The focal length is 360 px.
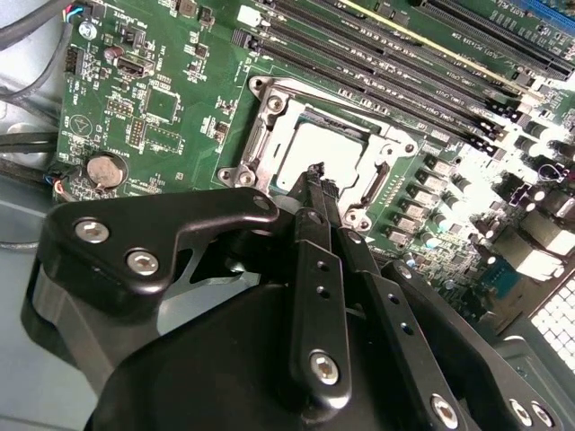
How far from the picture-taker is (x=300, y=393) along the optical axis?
0.200 ft

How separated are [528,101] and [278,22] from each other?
5.14 inches

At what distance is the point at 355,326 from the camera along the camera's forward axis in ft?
0.294

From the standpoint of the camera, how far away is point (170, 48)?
18.0cm

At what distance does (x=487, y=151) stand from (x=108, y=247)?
194mm

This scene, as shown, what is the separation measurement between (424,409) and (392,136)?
16.3cm

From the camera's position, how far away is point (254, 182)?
0.689ft

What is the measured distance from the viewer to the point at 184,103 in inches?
7.60

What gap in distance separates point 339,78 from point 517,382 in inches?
6.01

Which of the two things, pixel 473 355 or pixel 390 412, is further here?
pixel 473 355

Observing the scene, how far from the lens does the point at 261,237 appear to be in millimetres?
114

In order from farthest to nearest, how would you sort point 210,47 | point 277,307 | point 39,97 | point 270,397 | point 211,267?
point 39,97
point 210,47
point 211,267
point 277,307
point 270,397

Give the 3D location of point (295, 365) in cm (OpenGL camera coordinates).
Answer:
(0.2, -2.7, -6.3)

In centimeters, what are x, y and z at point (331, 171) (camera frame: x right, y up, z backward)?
(2.6, 2.4, -20.5)

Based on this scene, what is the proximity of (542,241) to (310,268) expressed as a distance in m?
0.192

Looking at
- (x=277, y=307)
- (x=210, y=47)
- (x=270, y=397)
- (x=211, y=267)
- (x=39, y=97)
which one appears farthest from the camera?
(x=39, y=97)

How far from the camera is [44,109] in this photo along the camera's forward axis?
0.673 feet

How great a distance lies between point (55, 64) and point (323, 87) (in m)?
0.149

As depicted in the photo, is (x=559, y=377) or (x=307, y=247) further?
(x=559, y=377)

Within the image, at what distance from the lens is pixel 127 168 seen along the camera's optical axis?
0.691 ft

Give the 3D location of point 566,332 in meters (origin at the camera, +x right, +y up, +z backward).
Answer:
(0.161, -0.068, -0.202)

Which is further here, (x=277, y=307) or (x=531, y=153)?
(x=531, y=153)

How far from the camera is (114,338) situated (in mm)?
65
